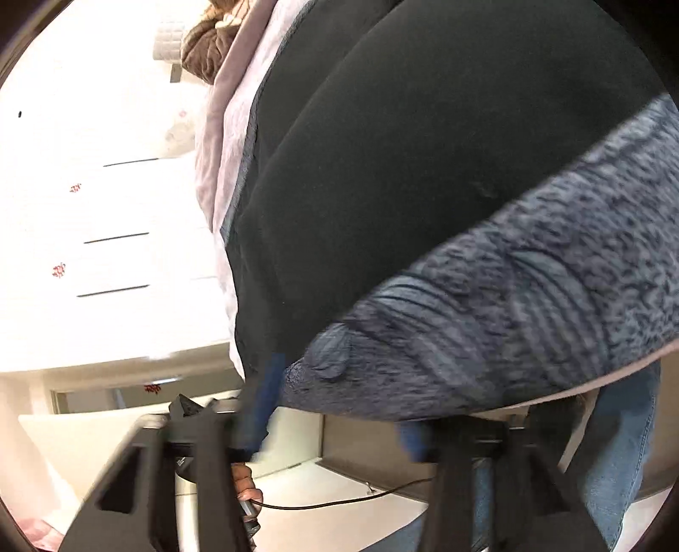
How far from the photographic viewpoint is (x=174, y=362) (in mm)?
1199

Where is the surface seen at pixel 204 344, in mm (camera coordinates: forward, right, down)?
(1286, -706, 294)

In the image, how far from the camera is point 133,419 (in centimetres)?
91.3

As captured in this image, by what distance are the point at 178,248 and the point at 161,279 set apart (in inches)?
9.02

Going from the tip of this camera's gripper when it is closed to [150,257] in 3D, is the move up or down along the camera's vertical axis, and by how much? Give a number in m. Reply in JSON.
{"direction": "up", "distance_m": 0.233}

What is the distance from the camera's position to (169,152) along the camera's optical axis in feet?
5.106

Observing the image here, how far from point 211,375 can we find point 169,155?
1698mm

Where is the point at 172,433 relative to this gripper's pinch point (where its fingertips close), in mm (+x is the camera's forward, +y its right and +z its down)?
(-60, -57, 14)

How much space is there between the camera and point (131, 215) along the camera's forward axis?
1.268 meters

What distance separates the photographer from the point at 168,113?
1.310 meters

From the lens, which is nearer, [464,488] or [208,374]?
[464,488]

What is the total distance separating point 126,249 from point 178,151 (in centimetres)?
94.7

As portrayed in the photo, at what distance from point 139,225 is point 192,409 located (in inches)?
60.83

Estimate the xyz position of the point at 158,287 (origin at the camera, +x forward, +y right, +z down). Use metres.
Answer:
(1.246, -0.993, -0.017)

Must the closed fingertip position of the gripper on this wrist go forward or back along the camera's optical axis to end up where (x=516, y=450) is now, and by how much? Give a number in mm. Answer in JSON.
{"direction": "back", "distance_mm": 80}

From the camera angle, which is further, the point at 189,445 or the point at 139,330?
the point at 139,330

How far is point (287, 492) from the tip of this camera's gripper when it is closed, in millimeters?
1335

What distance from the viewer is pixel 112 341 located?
1.017m

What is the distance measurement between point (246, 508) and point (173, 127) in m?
2.197

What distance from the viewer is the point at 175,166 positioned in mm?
1546

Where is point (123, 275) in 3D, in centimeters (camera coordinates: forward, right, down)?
(114.5, -120.9, -8.5)

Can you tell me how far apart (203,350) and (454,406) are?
56.81 inches

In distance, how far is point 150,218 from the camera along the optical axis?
1.340 meters

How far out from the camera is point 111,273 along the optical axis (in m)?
1.107

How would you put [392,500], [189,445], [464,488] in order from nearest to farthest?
[464,488] → [189,445] → [392,500]

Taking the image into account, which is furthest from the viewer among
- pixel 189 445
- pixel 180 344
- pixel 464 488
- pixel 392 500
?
pixel 180 344
